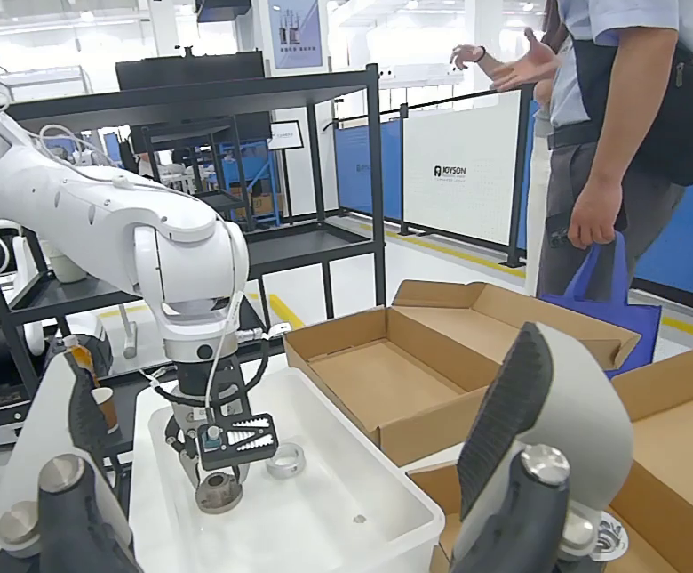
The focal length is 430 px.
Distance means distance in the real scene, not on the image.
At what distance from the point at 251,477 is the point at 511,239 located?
9.740ft

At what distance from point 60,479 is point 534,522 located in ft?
0.269

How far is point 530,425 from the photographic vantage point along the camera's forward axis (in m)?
0.081

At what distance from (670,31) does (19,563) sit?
104.6 centimetres

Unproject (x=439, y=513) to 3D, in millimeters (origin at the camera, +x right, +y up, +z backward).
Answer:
(68, -174, -317)

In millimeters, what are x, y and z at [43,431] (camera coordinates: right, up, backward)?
(-64, -31, -81)

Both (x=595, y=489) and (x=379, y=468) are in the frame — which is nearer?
(x=595, y=489)

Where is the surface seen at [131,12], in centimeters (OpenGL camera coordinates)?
(-251.4, 315.7, -474.7)

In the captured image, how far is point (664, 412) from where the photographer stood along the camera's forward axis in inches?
17.01

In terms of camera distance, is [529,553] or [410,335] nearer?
[529,553]

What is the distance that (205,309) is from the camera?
0.401m

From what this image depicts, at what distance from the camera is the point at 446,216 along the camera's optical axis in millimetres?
3745

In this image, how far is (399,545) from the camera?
292 mm

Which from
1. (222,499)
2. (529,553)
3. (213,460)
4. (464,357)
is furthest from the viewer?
(464,357)

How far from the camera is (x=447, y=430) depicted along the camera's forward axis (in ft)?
1.700

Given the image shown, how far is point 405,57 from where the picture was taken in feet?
18.421

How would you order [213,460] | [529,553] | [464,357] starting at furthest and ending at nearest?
[464,357]
[213,460]
[529,553]

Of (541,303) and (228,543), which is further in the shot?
(541,303)

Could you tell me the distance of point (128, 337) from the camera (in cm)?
200.1

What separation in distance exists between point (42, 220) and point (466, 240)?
3476mm

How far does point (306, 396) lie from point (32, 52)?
6.051 meters

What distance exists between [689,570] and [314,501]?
335 mm

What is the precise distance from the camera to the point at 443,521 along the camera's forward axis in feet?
1.021
